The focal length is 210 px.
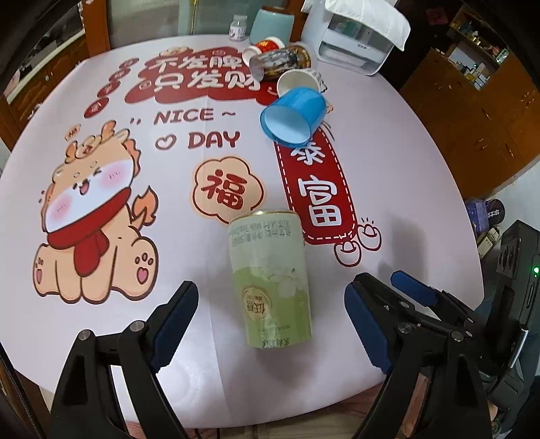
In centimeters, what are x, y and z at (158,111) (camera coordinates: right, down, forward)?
(-17.5, -18.6, 25.5)

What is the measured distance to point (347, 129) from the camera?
1.083 feet

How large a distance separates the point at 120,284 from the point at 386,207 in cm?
36.2

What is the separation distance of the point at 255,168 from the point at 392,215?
0.216 meters

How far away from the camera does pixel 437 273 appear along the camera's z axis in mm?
267

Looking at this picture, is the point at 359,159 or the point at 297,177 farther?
the point at 359,159

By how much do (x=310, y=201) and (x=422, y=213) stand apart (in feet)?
0.772

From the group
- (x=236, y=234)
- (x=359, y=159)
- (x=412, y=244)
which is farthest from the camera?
(x=359, y=159)

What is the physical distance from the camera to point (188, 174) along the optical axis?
0.227 m

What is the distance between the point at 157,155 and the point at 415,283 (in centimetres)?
33.5

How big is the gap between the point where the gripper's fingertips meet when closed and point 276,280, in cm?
1.5

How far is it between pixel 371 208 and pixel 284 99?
0.194m

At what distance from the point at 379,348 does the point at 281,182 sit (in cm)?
21.5

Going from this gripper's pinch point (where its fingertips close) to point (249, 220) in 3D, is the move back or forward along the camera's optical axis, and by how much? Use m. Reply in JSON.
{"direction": "forward", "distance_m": 0.024}

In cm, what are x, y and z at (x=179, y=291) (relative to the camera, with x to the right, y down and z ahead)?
(-4.8, 3.4, 10.1)

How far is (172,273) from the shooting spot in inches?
7.32

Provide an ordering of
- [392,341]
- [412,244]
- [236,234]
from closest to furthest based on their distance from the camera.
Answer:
[392,341], [236,234], [412,244]

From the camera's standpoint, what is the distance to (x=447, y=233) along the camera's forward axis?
1.022 ft

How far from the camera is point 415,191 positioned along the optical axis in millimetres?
320

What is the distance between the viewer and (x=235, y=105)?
0.290 m

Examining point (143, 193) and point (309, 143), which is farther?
point (309, 143)

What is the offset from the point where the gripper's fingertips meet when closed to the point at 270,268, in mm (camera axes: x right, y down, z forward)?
(2, -6, 15)

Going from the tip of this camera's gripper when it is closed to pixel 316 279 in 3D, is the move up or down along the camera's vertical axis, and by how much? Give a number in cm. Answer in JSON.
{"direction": "down", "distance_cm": 2.0}

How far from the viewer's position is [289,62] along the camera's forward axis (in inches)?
11.65

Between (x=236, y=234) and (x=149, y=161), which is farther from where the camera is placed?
(x=149, y=161)

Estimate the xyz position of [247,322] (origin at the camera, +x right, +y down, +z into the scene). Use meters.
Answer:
(-0.016, 0.072, 0.149)

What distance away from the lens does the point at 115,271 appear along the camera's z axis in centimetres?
17.0
